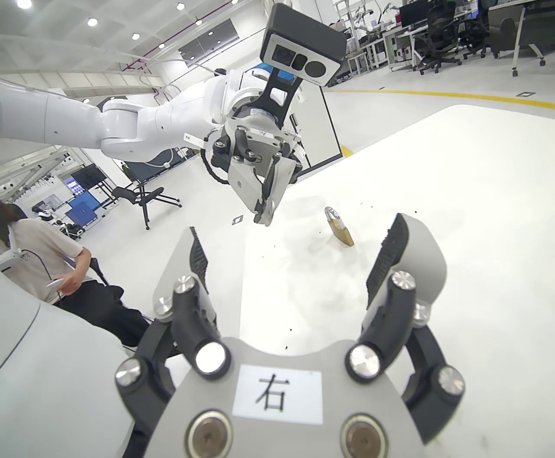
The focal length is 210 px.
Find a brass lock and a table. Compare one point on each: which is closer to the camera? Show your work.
Brass lock: at (339, 228), depth ≈ 29.0 cm
Table: at (476, 195), depth ≈ 25.7 cm
Compare the depths: 25.7 < 29.0
Closer to the camera: table
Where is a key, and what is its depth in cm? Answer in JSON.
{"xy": [268, 208], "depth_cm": 16.3}
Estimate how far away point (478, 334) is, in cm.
15.7
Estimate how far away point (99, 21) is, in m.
3.581
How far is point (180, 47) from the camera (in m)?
5.494
